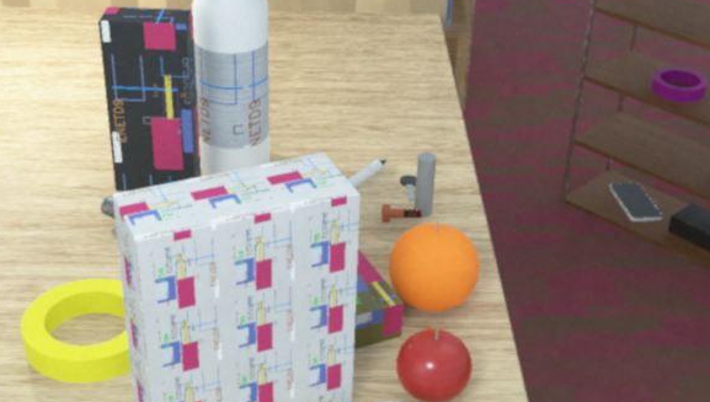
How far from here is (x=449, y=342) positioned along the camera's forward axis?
2.870ft

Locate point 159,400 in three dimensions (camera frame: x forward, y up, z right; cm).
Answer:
(79.5, -14.5, -14.2)

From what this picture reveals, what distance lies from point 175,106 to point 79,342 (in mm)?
275

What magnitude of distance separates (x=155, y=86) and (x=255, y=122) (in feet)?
0.385

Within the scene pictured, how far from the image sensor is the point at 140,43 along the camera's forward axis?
1068mm

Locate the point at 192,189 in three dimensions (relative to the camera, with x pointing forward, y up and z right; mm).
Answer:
(774, 8, -115)

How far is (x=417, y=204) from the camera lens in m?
1.129

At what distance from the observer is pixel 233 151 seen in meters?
1.163

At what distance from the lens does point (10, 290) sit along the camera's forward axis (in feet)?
3.296

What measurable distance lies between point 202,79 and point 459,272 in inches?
14.03

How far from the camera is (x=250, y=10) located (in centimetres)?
109.0

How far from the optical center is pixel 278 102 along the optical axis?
134.4cm

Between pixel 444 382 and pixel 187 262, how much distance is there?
24.1cm

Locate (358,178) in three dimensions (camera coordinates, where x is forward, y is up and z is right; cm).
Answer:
(117.5, 2.4, 0.4)

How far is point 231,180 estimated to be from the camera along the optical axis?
787 millimetres

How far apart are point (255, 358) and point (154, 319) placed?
0.094m

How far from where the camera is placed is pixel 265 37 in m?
1.122
